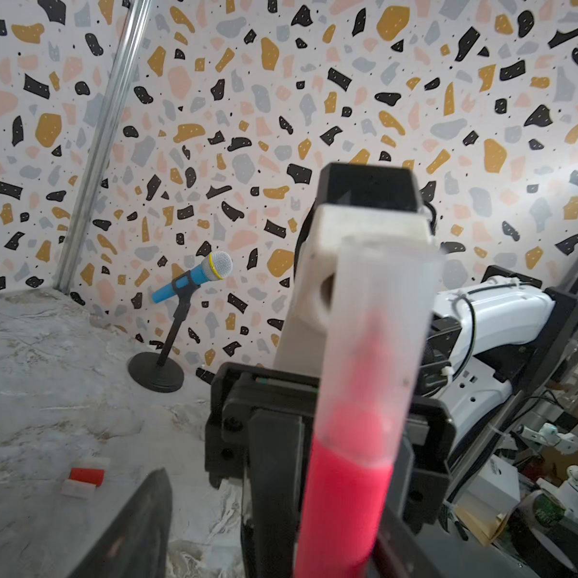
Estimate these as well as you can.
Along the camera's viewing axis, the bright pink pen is 6.2 cm out.
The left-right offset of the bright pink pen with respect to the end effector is 1.7 cm to the right.
